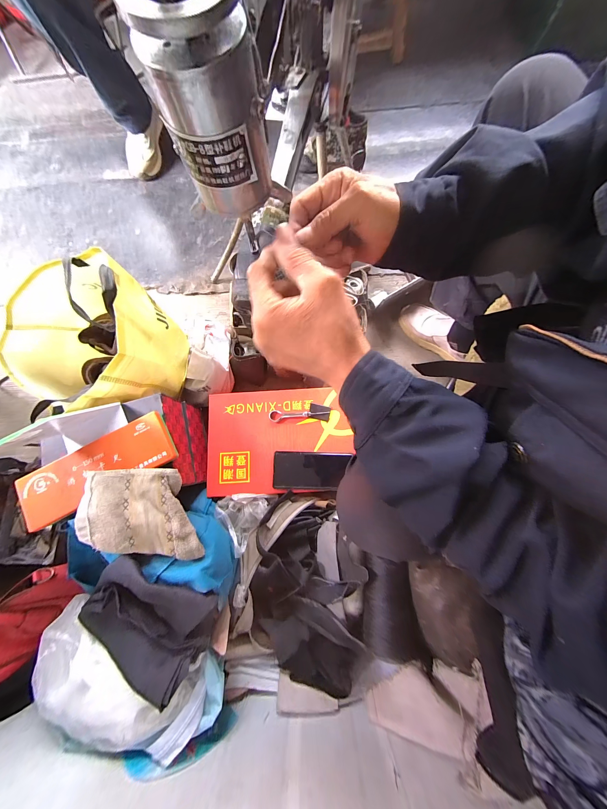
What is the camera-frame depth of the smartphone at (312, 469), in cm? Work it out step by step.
Opposite edges: (273, 471), (345, 472)
Actual span across the line of sight ≈ 14.7 cm
Span in the image = √((345 - 273)² + (472 - 471)²) = 72 px
Focal length ≈ 260 px
Depth = focal length · actual span / span in the image = 260 · 14.7 / 72 = 53.1 cm
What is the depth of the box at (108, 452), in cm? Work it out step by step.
Opposite edges: (21, 510), (170, 435)
Actual span across the line of sight ≈ 27.0 cm
Span in the image = √((170 - 21)² + (510 - 435)²) = 167 px
Depth = focal length · actual span / span in the image = 260 · 27.0 / 167 = 42.0 cm
